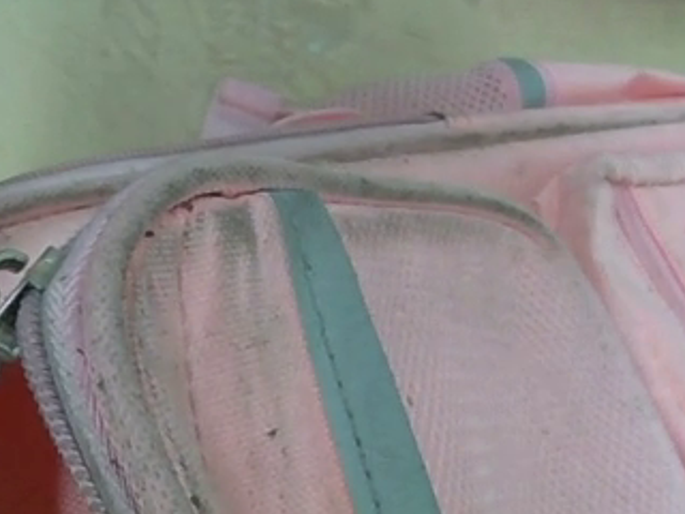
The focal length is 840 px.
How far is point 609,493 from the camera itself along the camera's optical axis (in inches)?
6.29

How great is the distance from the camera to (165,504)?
74mm

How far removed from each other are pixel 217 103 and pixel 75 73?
0.176 ft

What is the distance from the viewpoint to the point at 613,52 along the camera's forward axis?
440 mm

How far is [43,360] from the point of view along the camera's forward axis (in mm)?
81

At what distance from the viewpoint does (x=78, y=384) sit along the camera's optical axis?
78mm

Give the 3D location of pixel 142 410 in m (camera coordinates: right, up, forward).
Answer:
(-0.019, -0.015, 0.079)

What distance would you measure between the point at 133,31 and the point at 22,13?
42mm

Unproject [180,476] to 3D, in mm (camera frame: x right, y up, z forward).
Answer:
(-15, -21, 78)

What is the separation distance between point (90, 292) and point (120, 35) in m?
0.259

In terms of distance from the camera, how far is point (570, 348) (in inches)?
6.92

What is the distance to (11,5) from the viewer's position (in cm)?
30.7

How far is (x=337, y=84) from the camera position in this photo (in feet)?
1.152

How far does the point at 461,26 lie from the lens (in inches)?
15.96

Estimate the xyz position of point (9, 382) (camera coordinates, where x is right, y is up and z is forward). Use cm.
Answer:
(-4.1, -1.5, 9.8)
